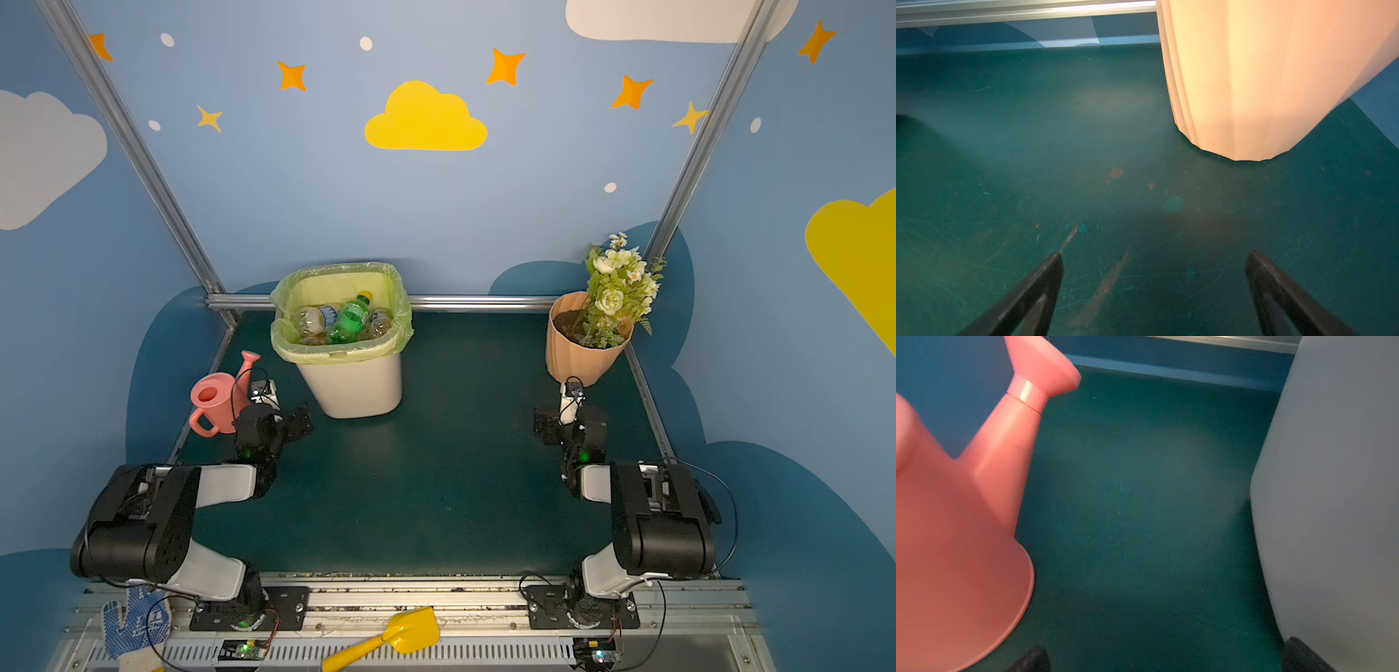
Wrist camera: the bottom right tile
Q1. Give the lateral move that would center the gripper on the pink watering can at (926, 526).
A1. The left-right offset of the pink watering can at (926, 526) with respect to the end effector is 3.4 in to the left.

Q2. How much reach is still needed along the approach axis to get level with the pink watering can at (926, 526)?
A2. Only counting the approach direction, the pink watering can at (926, 526) is forward of the fingertip plane by 0.6 in.

